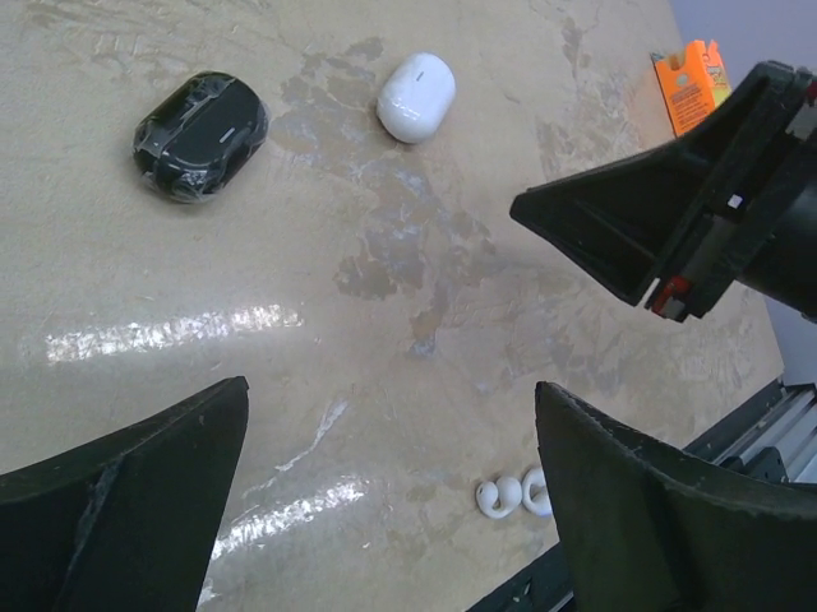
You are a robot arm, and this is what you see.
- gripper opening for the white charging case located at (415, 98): 3.9 centimeters
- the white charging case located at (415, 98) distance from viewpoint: 28.7 centimeters
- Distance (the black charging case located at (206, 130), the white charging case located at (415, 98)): 12.8 centimeters
